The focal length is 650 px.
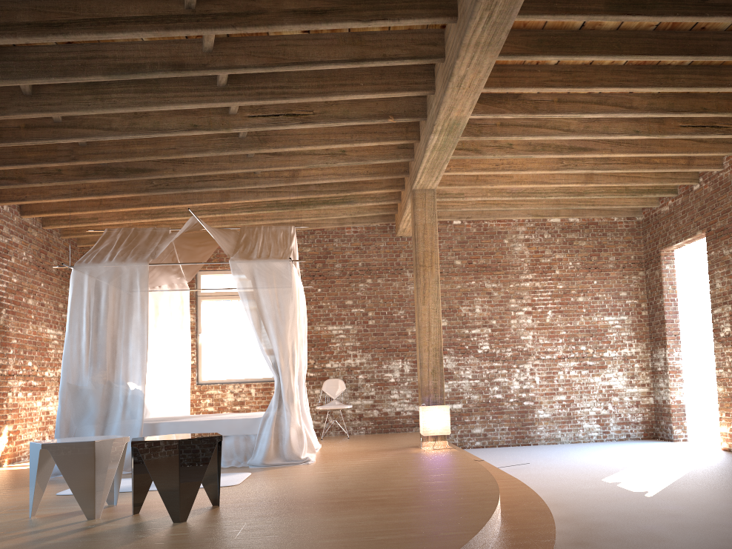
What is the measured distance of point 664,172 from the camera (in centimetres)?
906

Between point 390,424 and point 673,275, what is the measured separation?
199 inches

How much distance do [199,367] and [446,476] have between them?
19.8 feet

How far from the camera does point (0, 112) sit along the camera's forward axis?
5.84 meters

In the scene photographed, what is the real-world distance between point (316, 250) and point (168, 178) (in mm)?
2957

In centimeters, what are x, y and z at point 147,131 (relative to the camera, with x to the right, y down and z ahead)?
(-206, -134, 646)

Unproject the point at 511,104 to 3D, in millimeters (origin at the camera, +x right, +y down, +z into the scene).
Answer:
(1450, -1695, 6639)

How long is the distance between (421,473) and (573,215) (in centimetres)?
665

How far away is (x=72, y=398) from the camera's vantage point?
6.57 metres

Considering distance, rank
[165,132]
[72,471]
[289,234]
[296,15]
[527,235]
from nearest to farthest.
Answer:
[72,471]
[296,15]
[165,132]
[289,234]
[527,235]

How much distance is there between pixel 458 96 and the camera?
5.55m

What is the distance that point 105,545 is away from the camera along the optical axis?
10.9 ft

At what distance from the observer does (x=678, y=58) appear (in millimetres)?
5541

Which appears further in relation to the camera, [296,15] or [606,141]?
[606,141]

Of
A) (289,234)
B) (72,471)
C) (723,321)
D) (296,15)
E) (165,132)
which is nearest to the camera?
(72,471)

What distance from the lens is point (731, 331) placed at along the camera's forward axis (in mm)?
8219

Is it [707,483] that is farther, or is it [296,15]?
[707,483]

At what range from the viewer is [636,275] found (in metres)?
10.7

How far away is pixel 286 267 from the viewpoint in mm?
6927

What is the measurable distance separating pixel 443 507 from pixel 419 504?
178 millimetres

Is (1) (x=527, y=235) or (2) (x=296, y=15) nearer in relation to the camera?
(2) (x=296, y=15)

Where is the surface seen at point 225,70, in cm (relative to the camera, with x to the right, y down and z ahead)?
(-110, -159, 536)

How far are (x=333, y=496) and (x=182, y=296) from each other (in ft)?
16.0
